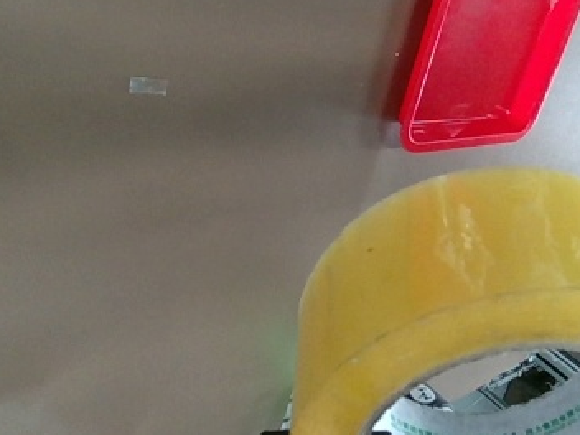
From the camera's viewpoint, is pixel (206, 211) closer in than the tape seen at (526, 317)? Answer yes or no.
No

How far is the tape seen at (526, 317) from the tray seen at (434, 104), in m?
0.671 metres

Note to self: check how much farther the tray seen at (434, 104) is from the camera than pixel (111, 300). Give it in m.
0.140 metres

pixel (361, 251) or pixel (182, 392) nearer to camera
Pixel (361, 251)

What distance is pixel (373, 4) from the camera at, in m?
0.619 metres

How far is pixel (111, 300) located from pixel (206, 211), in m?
0.121 metres

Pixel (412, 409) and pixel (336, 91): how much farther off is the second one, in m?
0.447 metres

